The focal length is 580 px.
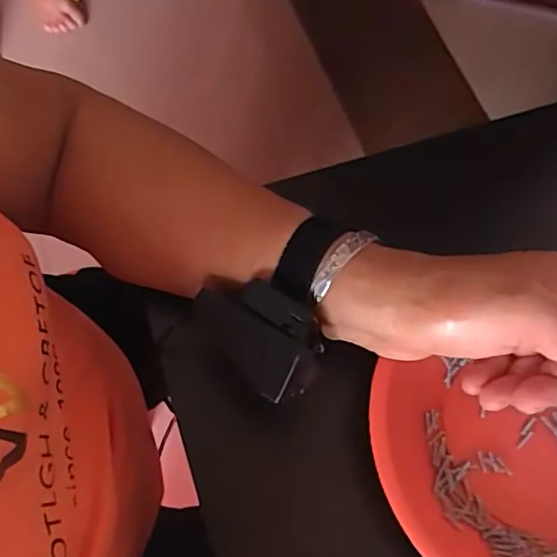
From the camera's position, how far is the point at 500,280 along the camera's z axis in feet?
0.829

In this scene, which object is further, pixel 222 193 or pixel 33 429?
pixel 222 193

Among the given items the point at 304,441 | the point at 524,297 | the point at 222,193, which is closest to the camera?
the point at 524,297

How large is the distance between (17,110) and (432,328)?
0.248 metres

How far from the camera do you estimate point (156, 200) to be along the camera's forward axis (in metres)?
0.309

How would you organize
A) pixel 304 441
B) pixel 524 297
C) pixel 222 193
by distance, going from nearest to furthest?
1. pixel 524 297
2. pixel 222 193
3. pixel 304 441

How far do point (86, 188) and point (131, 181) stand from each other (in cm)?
2.7

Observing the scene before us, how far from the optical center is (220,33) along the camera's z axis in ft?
5.099

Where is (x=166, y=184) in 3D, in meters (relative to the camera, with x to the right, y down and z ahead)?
(-0.062, -0.049, 0.311)

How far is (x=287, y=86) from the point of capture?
1.612m

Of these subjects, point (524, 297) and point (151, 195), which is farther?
point (151, 195)

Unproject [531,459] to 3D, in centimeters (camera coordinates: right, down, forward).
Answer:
(13.6, 10.1, 33.4)

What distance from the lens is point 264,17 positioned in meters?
1.540

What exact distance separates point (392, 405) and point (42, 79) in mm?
272

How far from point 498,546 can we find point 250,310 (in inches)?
7.15

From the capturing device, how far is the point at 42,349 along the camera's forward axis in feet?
0.869

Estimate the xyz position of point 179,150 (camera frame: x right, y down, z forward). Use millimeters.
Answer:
(-58, -71, 330)

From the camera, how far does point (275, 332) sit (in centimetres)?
27.1

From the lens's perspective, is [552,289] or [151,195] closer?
[552,289]

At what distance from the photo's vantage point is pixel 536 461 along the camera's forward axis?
334mm

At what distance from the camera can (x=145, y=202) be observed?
30.9cm

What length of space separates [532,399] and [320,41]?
1.642 metres

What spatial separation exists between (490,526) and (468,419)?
0.056 meters
